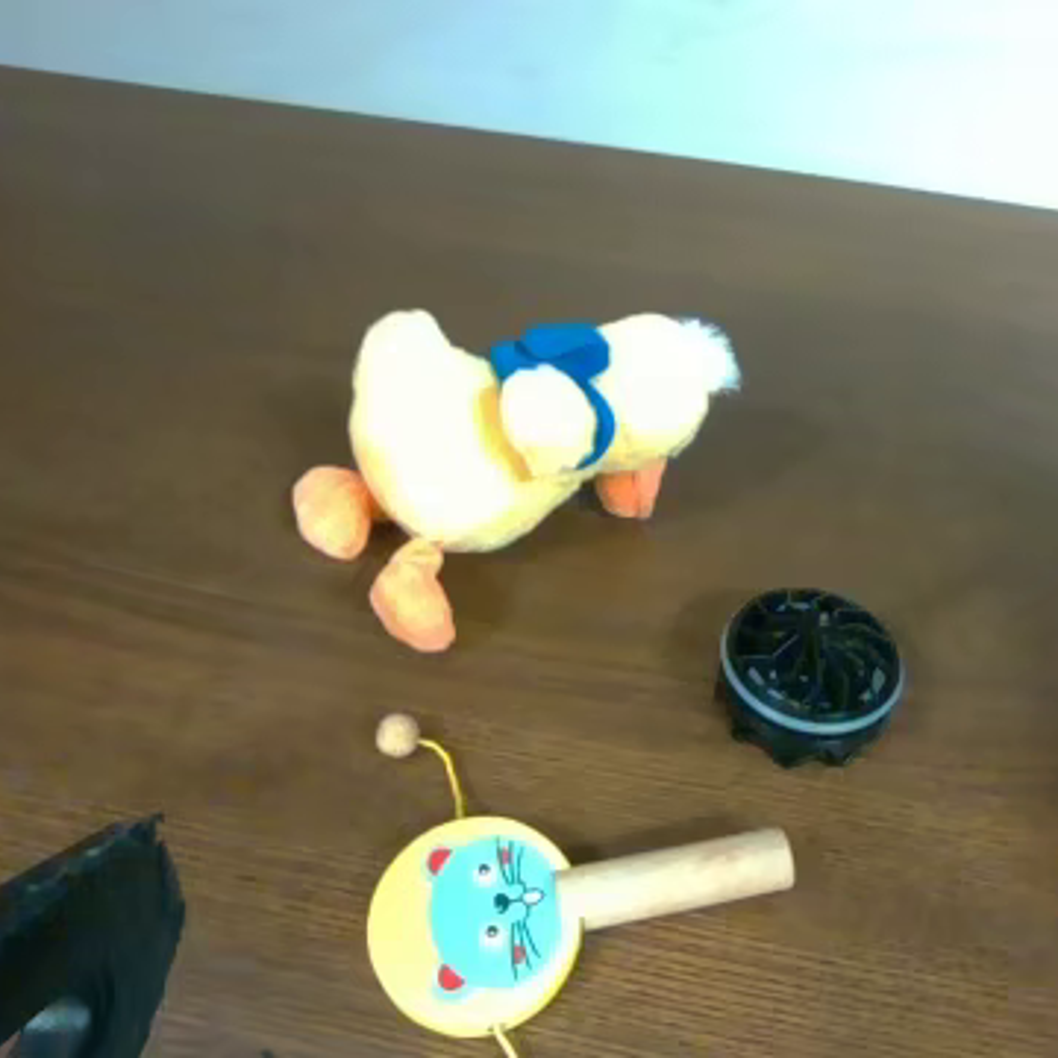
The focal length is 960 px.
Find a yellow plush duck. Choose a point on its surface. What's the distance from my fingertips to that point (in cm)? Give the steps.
Where the fingertips would meet: pixel (626, 868), depth ≈ 9.5 cm
Yellow plush duck: pixel (492, 430), depth ≈ 28.0 cm
Forward = object depth - fingertip depth = 28.0 - 9.5 = 18.5 cm
Right of the fingertips ≈ -4.1 cm
Down from the fingertips ≈ -6.3 cm
Total distance = √(forward² + right² + down²) = √(18.5² + (-4.1)² + (-6.3)²) = 20.0 cm
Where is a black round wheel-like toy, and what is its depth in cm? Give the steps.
Position in the image: (812, 677)
Opposite edges: (721, 677), (903, 677)
Size in the image = 903 - 721 = 182 px
Actual size ≈ 5.1 cm
Distance from the camera = focal length × actual size / size in the image = 960 × 5.1 / 182 = 26.9 cm
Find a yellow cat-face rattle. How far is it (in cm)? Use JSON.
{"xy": [486, 906], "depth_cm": 22.1}
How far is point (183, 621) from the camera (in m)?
0.292
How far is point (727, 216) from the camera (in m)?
0.529
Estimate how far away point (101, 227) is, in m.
0.468
